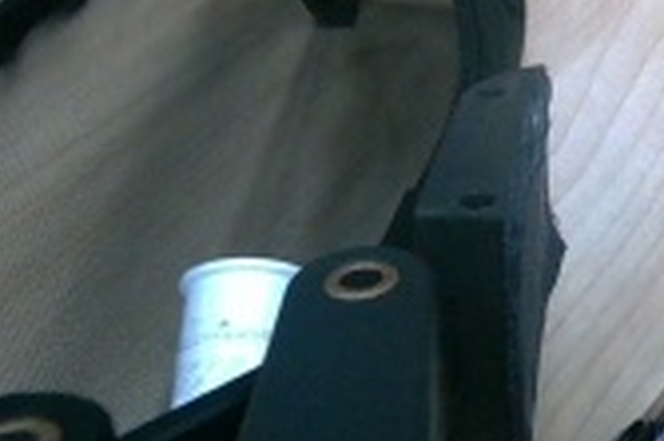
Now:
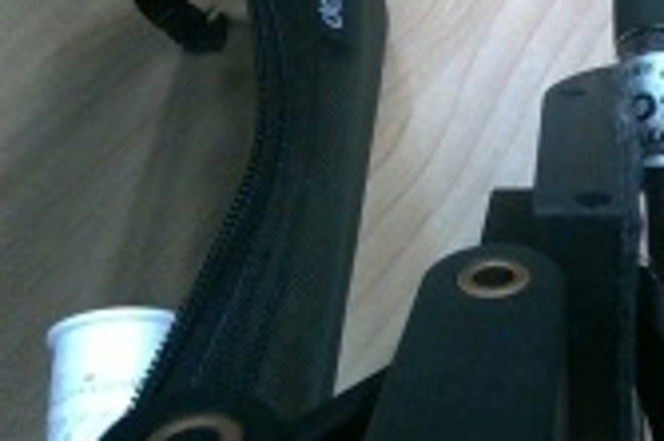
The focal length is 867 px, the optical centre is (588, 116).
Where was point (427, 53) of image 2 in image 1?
[557, 45]
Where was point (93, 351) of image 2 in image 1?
[227, 298]
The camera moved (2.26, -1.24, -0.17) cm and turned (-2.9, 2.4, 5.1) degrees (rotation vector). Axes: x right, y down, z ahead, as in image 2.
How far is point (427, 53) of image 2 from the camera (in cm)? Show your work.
In image 1: (557, 45)
Lens distortion: small
With the camera's turn undone = (557, 45) rotated by (2.9, -2.4, -5.1) degrees = (512, 5)
Disparity in x = 512 - 427 = 85 px
Pixels from centre = 512 - 588 = -76 px
Depth = (focal length * move right - pixels from centre * move ahead) / disparity = (867 * 2.26 - (-76) * (-0.17)) / 85 = (1959.42 - 12.92) / 85 = 1946.5 / 85 = 22.9 cm
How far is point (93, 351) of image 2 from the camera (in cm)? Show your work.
In image 1: (227, 298)
Lens distortion: small
With the camera's turn undone = (227, 298) rotated by (2.9, -2.4, -5.1) degrees = (204, 289)
Disparity in x = 204 - 93 = 111 px
Pixels from centre = 204 - 588 = -384 px
Depth = (focal length * move right - pixels from centre * move ahead) / disparity = (867 * 2.26 - (-384) * (-0.17)) / 111 = (1959.42 - 65.28) / 111 = 1894.14 / 111 = 17.1 cm
